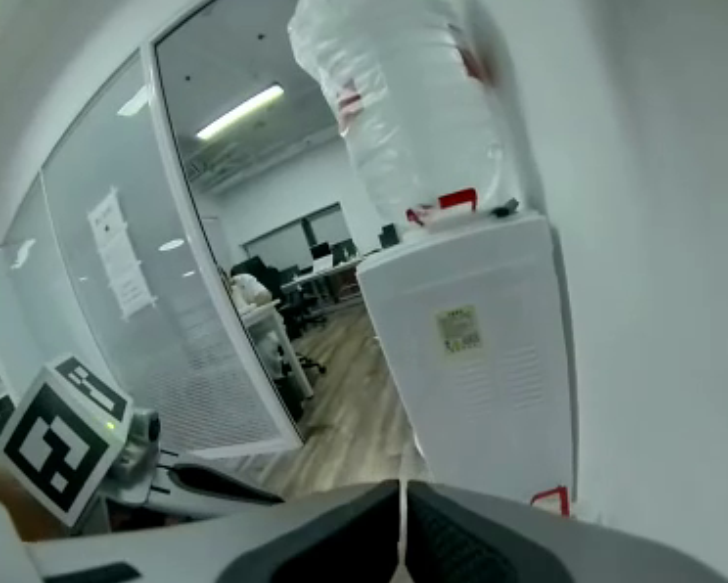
Prompt: How far would I have to move to get from the surface at (x=408, y=464) to the surface at (x=321, y=443) in a straight line? Use a full sentence.
Response: The actual distance between the surface at (x=408, y=464) and the surface at (x=321, y=443) is close to 0.58 m.

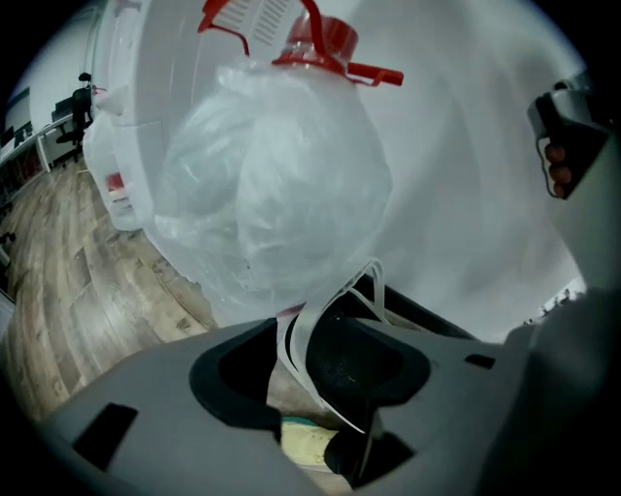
Prompt: How far would I have to move to get from the surface at (x=442, y=278) to the surface at (x=430, y=191) in a straight line? Use a full sentence.
Response: The actual distance between the surface at (x=442, y=278) and the surface at (x=430, y=191) is close to 0.27 m.

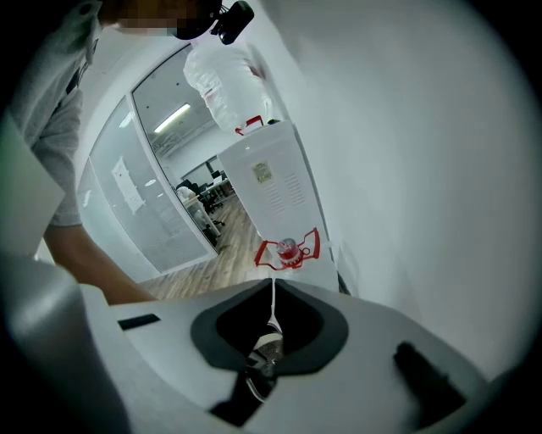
Prompt: How far would I have to move to get from the surface at (x=169, y=255) to the surface at (x=307, y=252) in a straight line? Use a full sentence.
Response: The actual distance between the surface at (x=169, y=255) and the surface at (x=307, y=252) is close to 2.03 m.

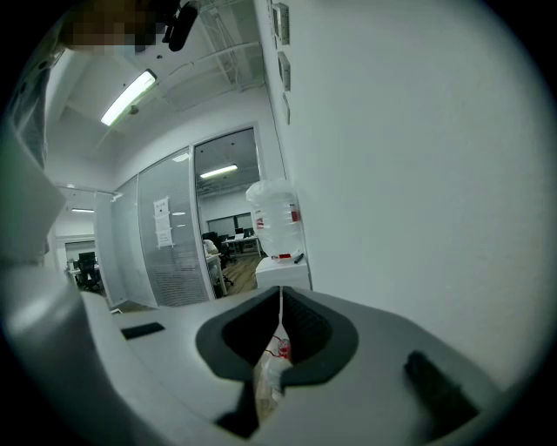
Prompt: How far would I have to move to get from the surface at (x=164, y=223) to the surface at (x=170, y=159) in a straight line? Use a full sentence.
Response: The actual distance between the surface at (x=164, y=223) and the surface at (x=170, y=159) is close to 0.95 m.

